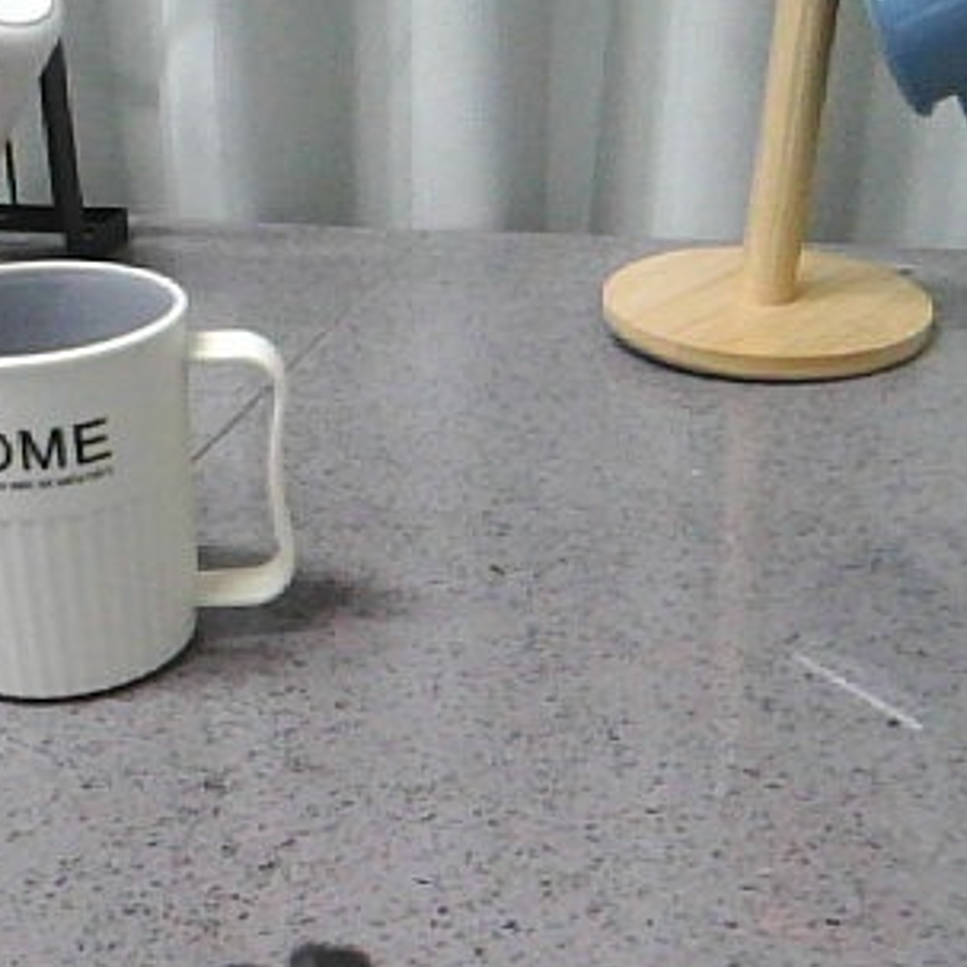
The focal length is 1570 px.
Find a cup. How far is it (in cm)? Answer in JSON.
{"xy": [33, 400], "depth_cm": 37.0}
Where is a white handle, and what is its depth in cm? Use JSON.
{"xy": [224, 585], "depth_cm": 44.0}
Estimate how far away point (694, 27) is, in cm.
71.8
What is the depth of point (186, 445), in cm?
40.9
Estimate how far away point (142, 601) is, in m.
0.41
